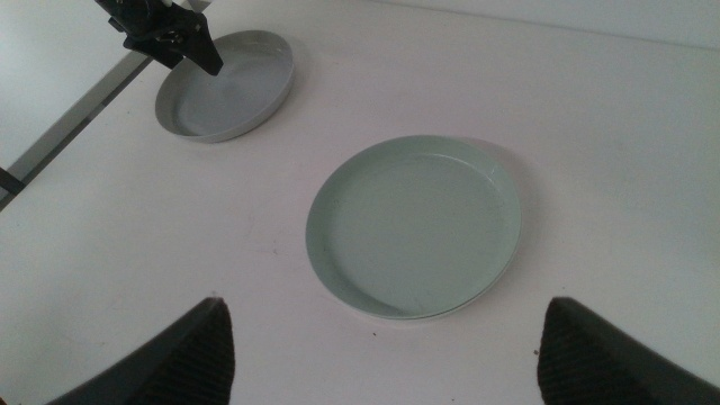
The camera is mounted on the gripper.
Question: The mint green bowl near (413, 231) on the left side of the tool? Reply YES or NO.
Answer: NO

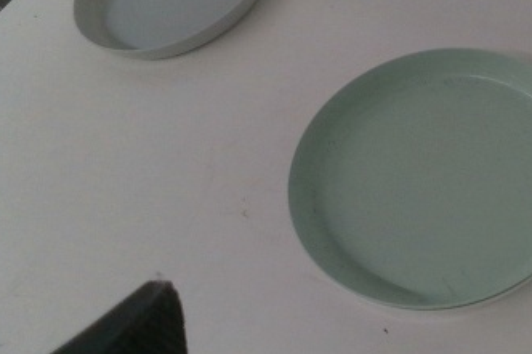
Question: The mint green bowl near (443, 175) on the left side of the tool? Reply YES or NO.
Answer: NO

